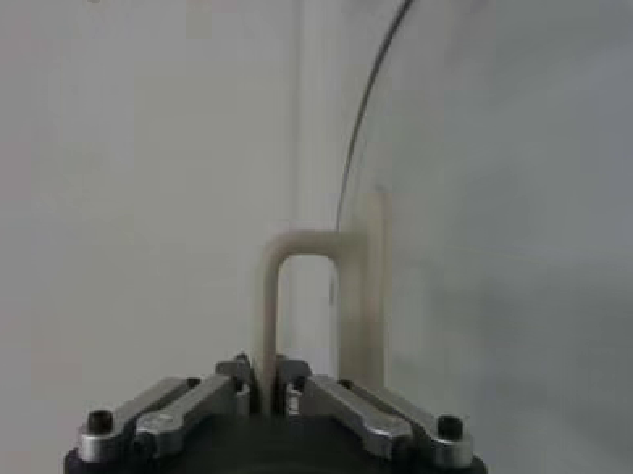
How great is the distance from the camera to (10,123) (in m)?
0.508

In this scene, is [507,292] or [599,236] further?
[507,292]

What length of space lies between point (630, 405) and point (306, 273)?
1.213ft

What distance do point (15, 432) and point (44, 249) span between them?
0.196 meters

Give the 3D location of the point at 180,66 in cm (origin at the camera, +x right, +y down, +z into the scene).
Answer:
(-14.7, -18.2, 55.2)

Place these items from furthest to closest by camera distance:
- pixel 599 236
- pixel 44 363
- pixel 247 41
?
1. pixel 247 41
2. pixel 44 363
3. pixel 599 236

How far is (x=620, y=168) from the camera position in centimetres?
18.2

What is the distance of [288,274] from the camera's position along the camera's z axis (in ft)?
1.953

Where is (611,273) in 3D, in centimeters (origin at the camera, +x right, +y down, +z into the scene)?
(9.3, 1.2, 18.5)

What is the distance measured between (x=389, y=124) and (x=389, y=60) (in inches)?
1.63

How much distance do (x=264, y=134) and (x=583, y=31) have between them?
1.345 feet

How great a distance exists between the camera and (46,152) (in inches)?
20.41

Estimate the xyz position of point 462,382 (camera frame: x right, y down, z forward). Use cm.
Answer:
(6.7, 6.9, 26.2)

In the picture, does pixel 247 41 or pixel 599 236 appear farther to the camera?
pixel 247 41

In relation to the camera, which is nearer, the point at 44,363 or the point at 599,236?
the point at 599,236

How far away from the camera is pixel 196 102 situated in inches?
21.95

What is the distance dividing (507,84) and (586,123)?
4.8cm

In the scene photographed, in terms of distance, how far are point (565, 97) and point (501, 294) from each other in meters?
0.082

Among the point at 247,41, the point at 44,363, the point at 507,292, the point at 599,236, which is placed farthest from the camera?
the point at 247,41

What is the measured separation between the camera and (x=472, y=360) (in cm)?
25.4

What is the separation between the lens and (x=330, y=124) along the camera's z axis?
0.465 m

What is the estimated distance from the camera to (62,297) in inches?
20.71

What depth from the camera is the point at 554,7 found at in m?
0.209
